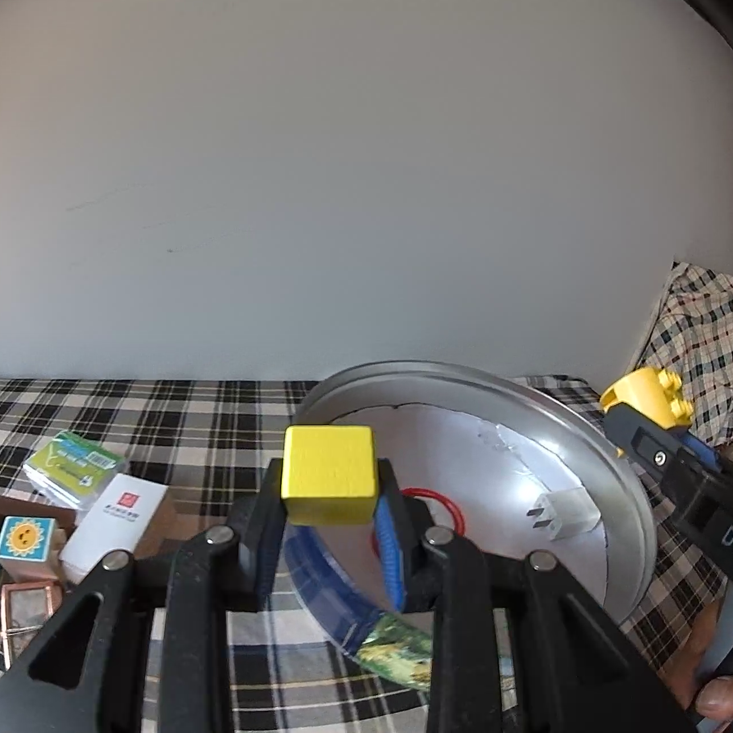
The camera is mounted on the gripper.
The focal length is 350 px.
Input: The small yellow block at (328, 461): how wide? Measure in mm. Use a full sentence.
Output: The estimated width of the small yellow block at (328, 461) is 28 millimeters.
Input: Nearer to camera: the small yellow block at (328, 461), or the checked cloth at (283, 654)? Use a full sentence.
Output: Depth-wise, of the small yellow block at (328, 461) and the checked cloth at (283, 654), the nearer is the small yellow block.
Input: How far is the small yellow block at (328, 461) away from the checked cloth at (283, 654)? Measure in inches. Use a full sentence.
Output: The real-world distance between the small yellow block at (328, 461) and the checked cloth at (283, 654) is approximately 4.7 inches.
